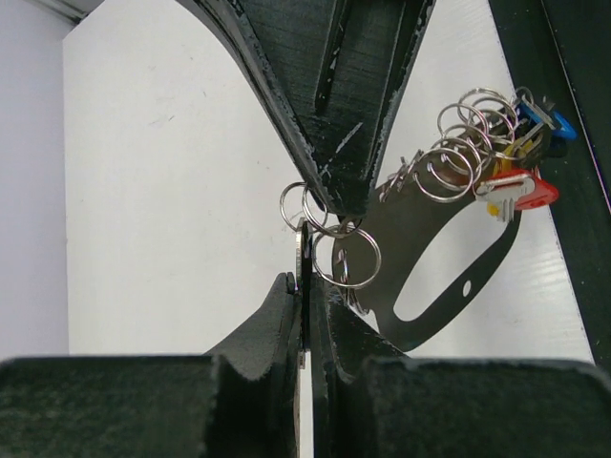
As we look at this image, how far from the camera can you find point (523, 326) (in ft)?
1.02

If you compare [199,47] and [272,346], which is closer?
[272,346]

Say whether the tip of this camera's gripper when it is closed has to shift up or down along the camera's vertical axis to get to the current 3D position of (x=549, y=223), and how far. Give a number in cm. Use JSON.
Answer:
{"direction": "up", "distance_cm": 2.4}

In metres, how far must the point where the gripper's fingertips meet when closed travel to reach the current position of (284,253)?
0.30

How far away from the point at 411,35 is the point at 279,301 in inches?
3.24

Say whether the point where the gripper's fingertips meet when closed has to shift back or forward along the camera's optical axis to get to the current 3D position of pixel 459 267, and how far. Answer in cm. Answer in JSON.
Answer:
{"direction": "forward", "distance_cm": 19.4}

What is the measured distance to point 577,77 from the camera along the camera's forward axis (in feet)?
1.02

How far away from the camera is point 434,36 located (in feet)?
1.24

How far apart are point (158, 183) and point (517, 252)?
455 mm

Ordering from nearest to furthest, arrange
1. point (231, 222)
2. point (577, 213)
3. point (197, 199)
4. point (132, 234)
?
point (577, 213)
point (231, 222)
point (197, 199)
point (132, 234)

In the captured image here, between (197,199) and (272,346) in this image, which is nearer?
(272,346)

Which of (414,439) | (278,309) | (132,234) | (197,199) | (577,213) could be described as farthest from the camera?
(132,234)

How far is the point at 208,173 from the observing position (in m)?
0.52

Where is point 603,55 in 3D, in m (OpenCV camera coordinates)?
(0.222, -0.129, 0.301)

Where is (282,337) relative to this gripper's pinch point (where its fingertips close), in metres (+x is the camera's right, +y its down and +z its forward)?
(-0.007, 0.003, -0.062)

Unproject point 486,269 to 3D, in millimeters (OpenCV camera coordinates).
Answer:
(147, 33, 331)

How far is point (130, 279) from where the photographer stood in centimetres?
58.8

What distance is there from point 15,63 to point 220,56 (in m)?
0.39

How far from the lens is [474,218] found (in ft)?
1.12

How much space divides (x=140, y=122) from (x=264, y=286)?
1.104 ft

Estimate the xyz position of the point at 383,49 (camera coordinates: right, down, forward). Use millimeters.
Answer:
(22, -52, 119)

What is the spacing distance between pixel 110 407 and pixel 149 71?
670 mm

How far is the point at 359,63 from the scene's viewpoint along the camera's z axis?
4.76 inches

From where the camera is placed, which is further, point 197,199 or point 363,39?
point 197,199

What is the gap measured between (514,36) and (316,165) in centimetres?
30.6

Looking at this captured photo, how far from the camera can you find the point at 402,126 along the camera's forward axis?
0.39 m

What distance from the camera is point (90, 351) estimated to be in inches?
24.46
